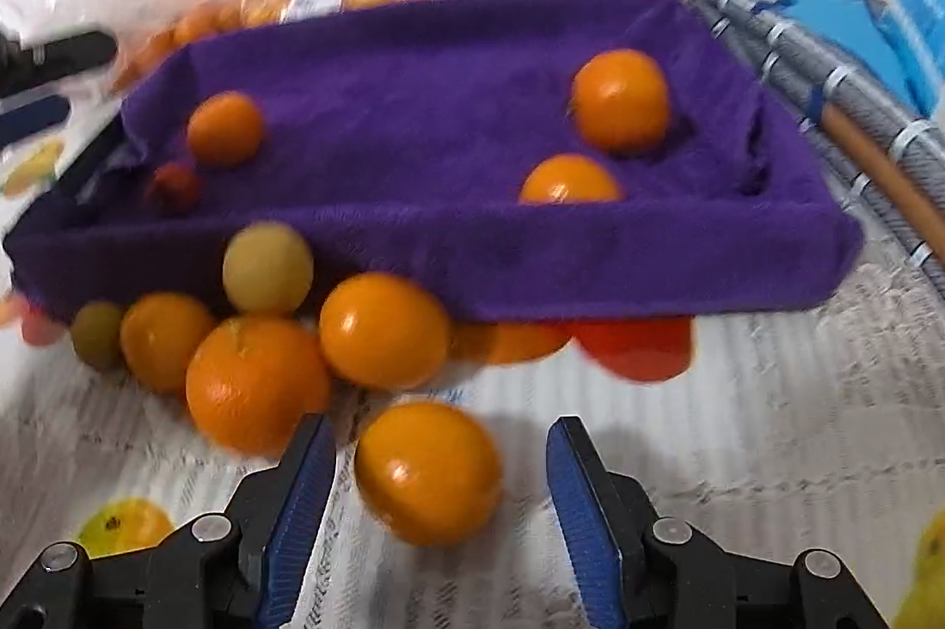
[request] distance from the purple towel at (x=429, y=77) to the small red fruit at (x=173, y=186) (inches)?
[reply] That's roughly 5.9 in.
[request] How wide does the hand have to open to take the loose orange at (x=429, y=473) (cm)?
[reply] About 3.4 cm.
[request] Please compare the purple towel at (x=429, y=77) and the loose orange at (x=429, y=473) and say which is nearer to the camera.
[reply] the loose orange
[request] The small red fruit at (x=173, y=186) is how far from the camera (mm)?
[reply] I'd say 211 mm.
